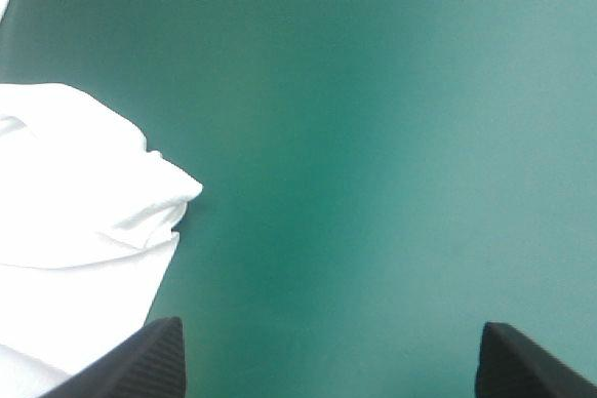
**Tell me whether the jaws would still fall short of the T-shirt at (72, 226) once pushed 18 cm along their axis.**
yes

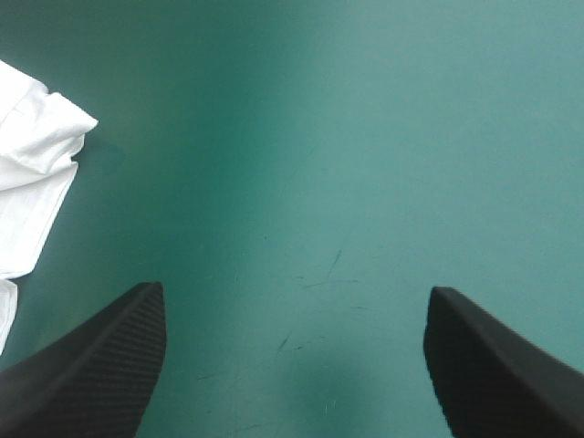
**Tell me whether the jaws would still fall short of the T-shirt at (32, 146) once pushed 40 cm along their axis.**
no

